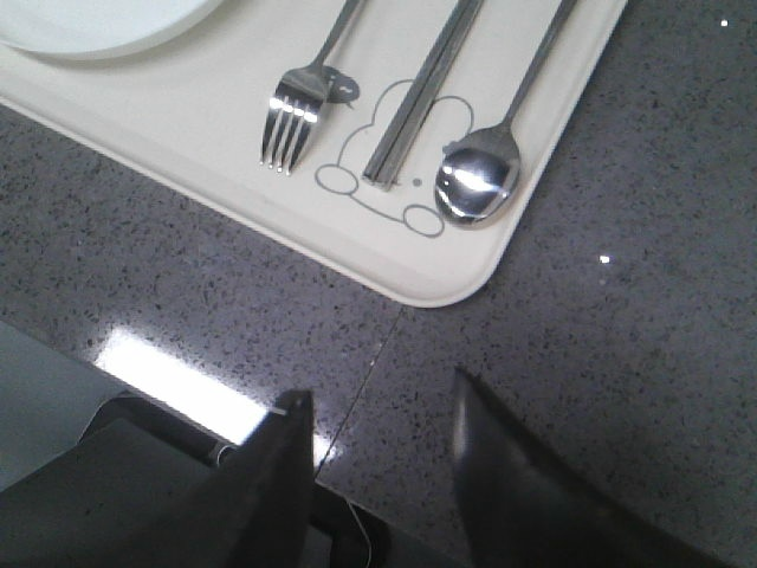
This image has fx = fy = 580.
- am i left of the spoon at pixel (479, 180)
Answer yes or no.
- yes
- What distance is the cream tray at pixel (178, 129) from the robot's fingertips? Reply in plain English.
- Distance from the fingertips to the cream tray at pixel (178, 129): 9.0 inches.
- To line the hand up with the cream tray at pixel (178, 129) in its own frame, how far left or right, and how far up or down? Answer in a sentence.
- Aligning the claw with the cream tray at pixel (178, 129) in gripper coordinates takes 4.1 inches left and 1.3 inches up.
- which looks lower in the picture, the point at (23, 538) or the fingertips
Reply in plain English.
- In the picture, the point at (23, 538) appears lower than the fingertips.
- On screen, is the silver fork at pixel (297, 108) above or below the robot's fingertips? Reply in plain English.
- In the shot, the silver fork at pixel (297, 108) is above the robot's fingertips.
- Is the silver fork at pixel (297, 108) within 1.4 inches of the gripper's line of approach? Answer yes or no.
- no
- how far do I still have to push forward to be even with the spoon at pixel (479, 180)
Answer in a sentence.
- The approach depth from the fingertips to the spoon at pixel (479, 180) is about 6.7 inches.
